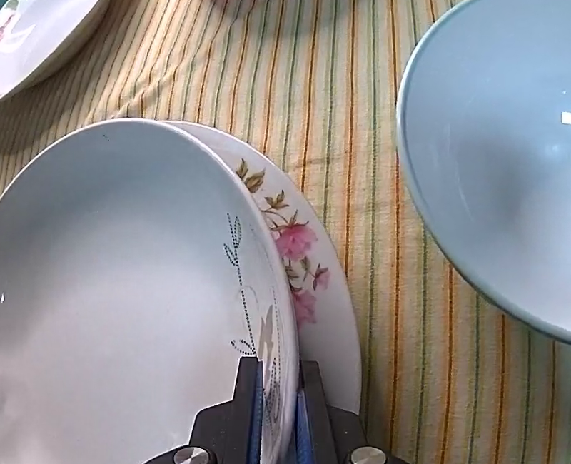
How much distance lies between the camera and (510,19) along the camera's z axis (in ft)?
0.364

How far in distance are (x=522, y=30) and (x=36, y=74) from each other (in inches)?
10.20

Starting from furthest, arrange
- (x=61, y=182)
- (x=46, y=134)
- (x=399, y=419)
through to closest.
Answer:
(x=46, y=134) > (x=61, y=182) > (x=399, y=419)

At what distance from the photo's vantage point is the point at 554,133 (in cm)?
12.9

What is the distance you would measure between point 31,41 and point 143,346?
0.964 feet

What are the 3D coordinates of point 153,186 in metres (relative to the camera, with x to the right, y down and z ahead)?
(-0.050, -0.018, 0.163)

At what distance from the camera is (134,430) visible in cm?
14.7

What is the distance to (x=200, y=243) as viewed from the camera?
15.4 centimetres

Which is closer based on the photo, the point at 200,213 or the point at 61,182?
the point at 200,213

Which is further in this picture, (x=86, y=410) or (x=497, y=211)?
(x=86, y=410)

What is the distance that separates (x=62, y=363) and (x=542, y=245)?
195 mm

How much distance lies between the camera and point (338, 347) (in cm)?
12.2

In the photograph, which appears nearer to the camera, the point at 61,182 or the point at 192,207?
the point at 192,207

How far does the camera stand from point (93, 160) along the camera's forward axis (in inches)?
6.65

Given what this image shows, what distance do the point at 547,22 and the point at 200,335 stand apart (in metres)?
0.156

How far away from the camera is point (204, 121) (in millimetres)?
201

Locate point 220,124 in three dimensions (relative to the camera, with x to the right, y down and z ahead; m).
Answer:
(-0.029, -0.050, 0.197)

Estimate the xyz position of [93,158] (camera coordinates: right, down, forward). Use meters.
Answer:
(-0.078, -0.031, 0.168)

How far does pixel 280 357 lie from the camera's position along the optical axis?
0.110m

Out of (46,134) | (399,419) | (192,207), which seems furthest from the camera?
(46,134)

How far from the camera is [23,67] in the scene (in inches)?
11.29

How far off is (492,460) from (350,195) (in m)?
0.108

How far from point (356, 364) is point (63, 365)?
0.128 metres
